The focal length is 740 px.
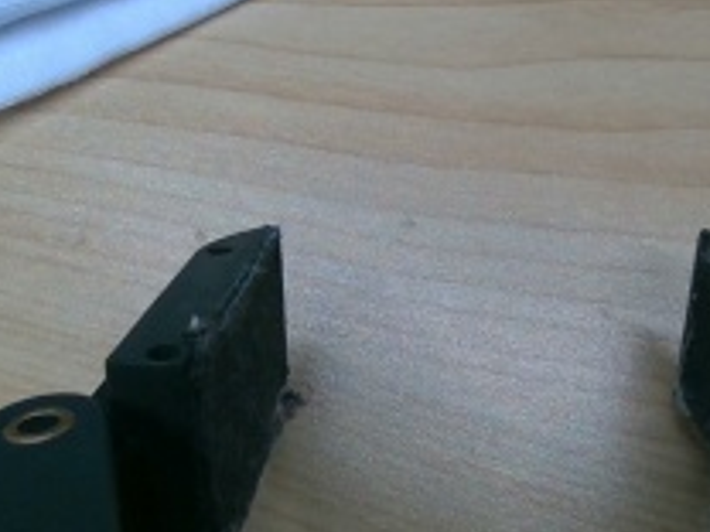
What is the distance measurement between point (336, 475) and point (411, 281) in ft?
0.102

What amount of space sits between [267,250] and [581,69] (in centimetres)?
7.6

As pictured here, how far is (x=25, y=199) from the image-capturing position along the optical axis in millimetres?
127

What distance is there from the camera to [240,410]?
75 millimetres

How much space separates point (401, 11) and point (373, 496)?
0.091 meters

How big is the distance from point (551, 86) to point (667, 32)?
27 millimetres

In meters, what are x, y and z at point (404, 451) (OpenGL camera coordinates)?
(0.007, -0.025, -0.101)

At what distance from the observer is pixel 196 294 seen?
0.248 feet

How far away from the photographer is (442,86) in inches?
5.19

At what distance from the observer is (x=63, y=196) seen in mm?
127

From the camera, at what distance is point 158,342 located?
0.222ft

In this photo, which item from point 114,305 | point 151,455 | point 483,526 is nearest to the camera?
point 151,455

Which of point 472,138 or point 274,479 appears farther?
point 472,138

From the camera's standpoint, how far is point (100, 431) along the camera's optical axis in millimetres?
63

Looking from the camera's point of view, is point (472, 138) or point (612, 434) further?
point (472, 138)

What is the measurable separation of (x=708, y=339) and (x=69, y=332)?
89 mm

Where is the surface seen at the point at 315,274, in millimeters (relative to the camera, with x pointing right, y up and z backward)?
(-6, -1, -115)

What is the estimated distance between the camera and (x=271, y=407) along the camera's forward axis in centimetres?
8.8

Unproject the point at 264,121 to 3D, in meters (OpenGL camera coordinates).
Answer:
(-0.015, 0.025, -0.131)

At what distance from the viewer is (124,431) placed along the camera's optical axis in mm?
67

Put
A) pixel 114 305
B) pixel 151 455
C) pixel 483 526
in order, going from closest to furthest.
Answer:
1. pixel 151 455
2. pixel 483 526
3. pixel 114 305

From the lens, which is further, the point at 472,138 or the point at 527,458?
the point at 472,138

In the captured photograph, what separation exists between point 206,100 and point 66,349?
1.94 inches
